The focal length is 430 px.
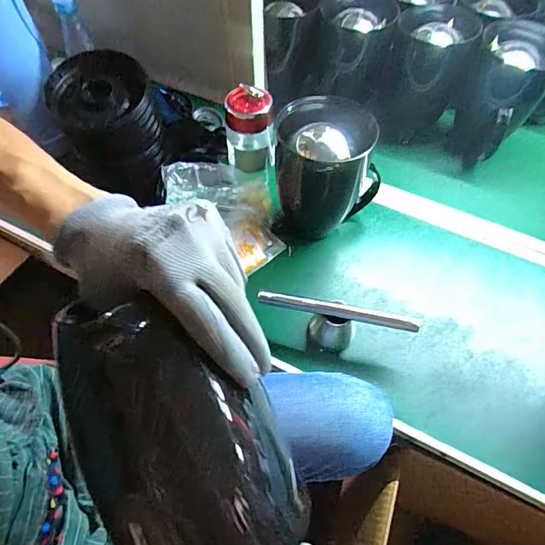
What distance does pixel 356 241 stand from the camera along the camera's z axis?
0.69 metres

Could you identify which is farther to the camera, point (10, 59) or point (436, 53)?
point (436, 53)

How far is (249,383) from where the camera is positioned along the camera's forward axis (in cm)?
24.8

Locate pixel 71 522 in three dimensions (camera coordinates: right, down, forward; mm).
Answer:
(-194, 242, 412)

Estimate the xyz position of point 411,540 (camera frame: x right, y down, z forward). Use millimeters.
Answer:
(244, 473, 749)

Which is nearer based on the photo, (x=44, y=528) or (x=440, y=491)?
(x=44, y=528)

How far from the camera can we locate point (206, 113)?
78.9 centimetres

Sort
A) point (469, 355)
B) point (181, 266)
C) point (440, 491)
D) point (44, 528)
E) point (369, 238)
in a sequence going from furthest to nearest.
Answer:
point (440, 491) > point (369, 238) > point (469, 355) > point (44, 528) > point (181, 266)

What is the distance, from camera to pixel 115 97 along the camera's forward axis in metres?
0.62

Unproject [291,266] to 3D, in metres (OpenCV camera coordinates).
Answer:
(0.030, -0.009, 0.661)

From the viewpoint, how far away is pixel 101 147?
642mm

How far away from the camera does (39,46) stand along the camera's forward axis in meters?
0.64

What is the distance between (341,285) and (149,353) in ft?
1.42

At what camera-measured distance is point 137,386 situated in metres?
0.25

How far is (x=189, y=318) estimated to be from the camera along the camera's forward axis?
230 mm

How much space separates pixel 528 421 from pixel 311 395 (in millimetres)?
308

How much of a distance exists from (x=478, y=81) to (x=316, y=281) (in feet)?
1.56

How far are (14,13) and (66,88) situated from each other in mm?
117

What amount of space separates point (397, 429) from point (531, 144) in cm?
64.3

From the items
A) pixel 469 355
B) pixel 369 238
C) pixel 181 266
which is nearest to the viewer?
pixel 181 266

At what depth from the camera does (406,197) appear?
0.73 metres

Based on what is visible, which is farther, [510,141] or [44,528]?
[510,141]

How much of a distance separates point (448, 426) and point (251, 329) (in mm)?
395
